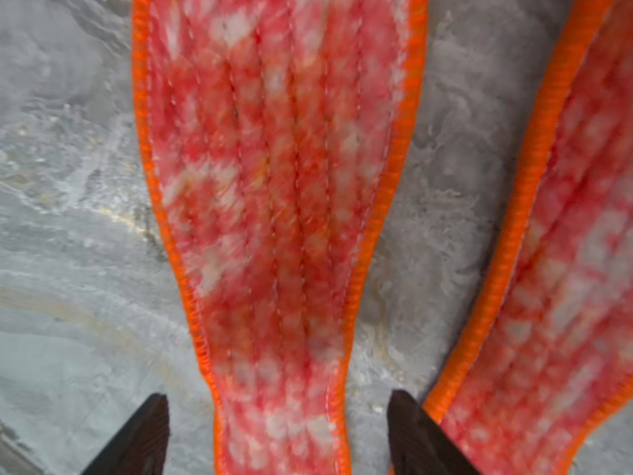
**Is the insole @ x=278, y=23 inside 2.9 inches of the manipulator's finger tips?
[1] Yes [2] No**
[2] No

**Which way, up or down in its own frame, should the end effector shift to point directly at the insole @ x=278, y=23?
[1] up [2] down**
[1] up

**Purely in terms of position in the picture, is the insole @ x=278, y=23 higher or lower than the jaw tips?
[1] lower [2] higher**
[2] higher

